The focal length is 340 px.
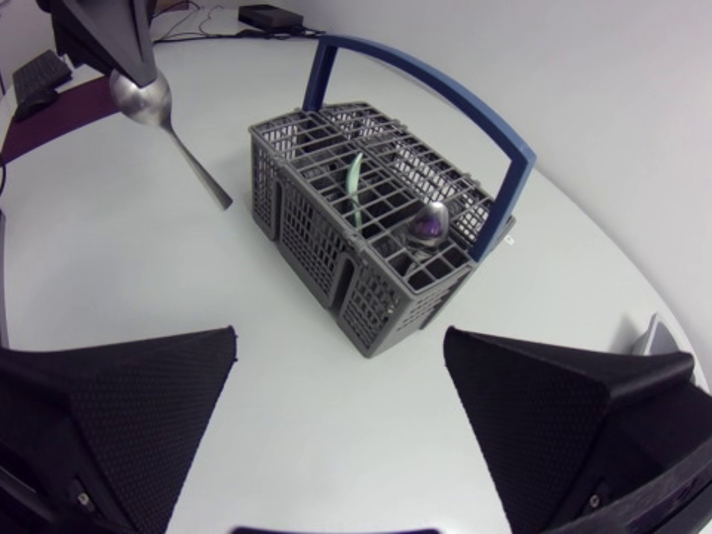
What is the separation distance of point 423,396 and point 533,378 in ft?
0.809

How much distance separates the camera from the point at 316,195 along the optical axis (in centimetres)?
24.2

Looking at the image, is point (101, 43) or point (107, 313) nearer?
point (101, 43)

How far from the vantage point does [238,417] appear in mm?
246

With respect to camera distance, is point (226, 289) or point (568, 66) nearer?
point (226, 289)

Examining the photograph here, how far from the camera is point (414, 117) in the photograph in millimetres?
608

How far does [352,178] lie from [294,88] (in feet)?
1.559

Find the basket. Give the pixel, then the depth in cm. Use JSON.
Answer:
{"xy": [373, 236], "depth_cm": 24.6}

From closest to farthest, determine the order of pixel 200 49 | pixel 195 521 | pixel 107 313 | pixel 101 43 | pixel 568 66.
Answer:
pixel 101 43
pixel 195 521
pixel 107 313
pixel 568 66
pixel 200 49

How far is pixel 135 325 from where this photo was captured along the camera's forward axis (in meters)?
0.266

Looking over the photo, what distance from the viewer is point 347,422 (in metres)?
0.264

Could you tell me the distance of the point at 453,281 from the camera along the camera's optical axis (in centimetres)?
22.7

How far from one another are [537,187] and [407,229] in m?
0.461

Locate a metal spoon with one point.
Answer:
(165,126)

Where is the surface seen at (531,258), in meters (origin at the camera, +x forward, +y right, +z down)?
(0.434, 0.250, -0.009)

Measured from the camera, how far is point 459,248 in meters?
0.239

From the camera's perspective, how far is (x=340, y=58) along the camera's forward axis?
75.2cm

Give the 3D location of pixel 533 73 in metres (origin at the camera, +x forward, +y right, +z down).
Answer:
(0.515, 0.352, -0.372)

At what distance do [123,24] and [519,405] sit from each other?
209 mm
